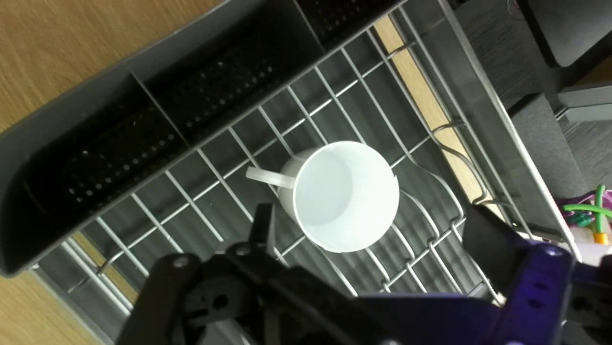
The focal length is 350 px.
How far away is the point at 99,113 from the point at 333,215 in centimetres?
19.0

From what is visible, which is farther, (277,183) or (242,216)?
(242,216)

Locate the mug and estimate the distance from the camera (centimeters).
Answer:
(344,199), 30.4 centimeters

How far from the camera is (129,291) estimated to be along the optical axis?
28.7 cm

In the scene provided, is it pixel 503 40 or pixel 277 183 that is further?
pixel 503 40

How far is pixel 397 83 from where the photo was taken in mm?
333

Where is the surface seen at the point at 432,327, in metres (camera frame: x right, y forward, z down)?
(0.031, 0.085, 0.037)

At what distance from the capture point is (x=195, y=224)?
299 mm

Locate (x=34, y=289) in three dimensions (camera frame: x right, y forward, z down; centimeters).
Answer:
(-23.2, 30.1, 9.8)

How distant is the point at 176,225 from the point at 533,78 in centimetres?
161.0

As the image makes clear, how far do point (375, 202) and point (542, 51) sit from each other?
43.0cm

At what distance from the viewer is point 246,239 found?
31.2 centimetres

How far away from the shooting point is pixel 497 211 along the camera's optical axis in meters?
0.356

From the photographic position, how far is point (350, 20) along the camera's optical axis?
30.6 centimetres

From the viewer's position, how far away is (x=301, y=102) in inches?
12.27

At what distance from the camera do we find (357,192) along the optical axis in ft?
0.957

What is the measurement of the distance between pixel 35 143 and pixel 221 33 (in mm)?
123

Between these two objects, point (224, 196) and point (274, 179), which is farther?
point (224, 196)
